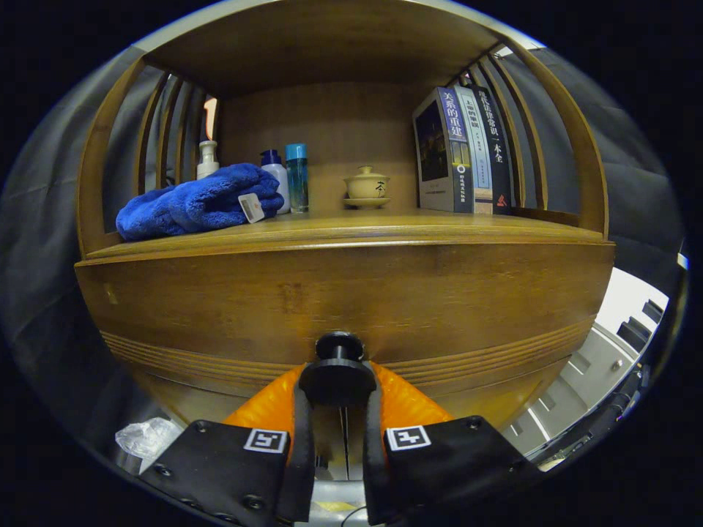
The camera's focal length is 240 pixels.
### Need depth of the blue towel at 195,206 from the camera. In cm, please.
16.4

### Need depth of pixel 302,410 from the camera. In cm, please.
9.0

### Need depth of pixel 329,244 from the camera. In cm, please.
14.4

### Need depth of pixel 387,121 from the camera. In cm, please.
44.3

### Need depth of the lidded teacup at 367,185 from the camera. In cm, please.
39.8

